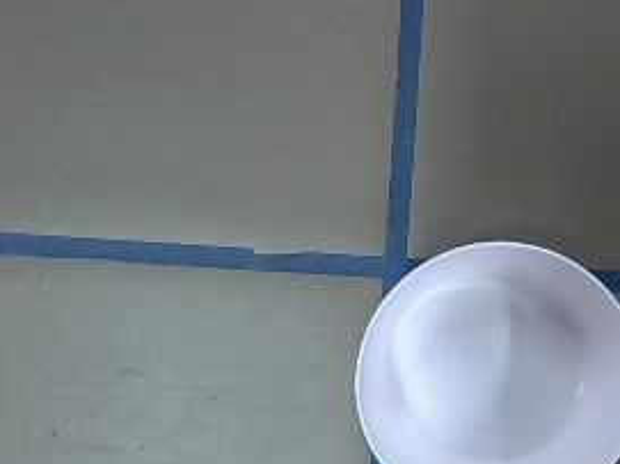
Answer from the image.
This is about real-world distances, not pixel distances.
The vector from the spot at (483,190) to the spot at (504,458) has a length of 12.3 centimeters.
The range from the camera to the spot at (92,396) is 49.4 centimeters.
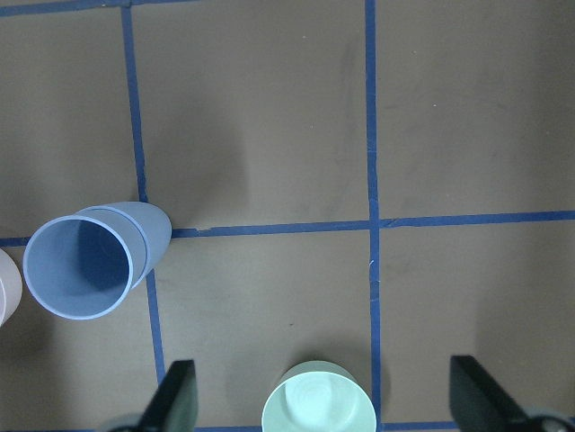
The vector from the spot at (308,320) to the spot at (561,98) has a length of 34.6 centimeters.
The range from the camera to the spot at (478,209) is 43.3 centimeters.
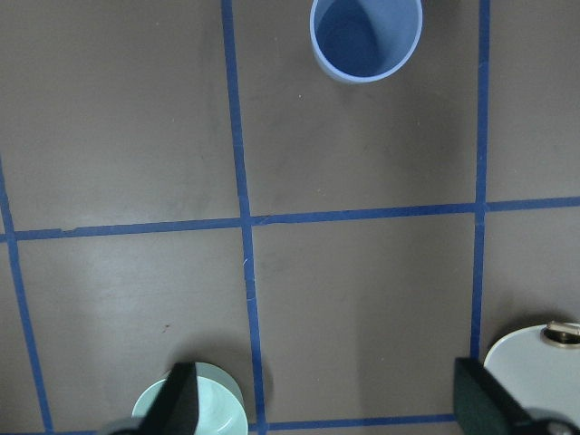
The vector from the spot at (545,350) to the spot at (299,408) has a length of 27.5 centimeters.
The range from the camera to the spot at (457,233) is 42.8 centimeters.
